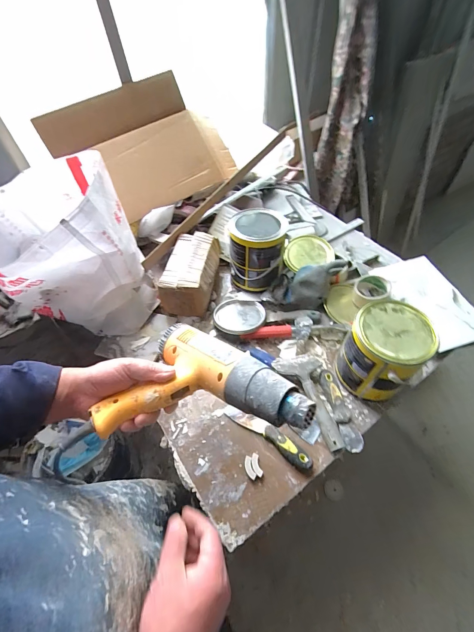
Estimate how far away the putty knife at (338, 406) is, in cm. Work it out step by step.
Edge pixels: (323, 369), (358, 453)
True size parallel to the image plane ≈ 18.8 cm
Size in pixels = sqrt((358 - 323)^2 + (453 - 369)^2) = 91 px
Focal length ≈ 300 px
Depth = focal length * true size / size in pixels = 300 * 18.8 / 91 = 62.0 cm
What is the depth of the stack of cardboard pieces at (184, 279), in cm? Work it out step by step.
Edge pixels: (200, 232), (177, 316)
True size parallel to the image plane ≈ 23.2 cm
Size in pixels = sqrt((200 - 177)^2 + (316 - 232)^2) = 87 px
Depth = focal length * true size / size in pixels = 300 * 23.2 / 87 = 80.0 cm
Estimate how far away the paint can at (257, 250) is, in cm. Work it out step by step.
Edge pixels: (257, 208), (257, 292)
True size parallel to the image plane ≈ 22.3 cm
Size in pixels = 292 - 208 = 84 px
Depth = focal length * true size / size in pixels = 300 * 22.3 / 84 = 79.6 cm
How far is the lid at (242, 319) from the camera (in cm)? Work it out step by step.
Edge pixels: (212, 317), (266, 317)
True size parallel to the image plane ≈ 13.5 cm
Size in pixels = 266 - 212 = 54 px
Depth = focal length * true size / size in pixels = 300 * 13.5 / 54 = 75.0 cm
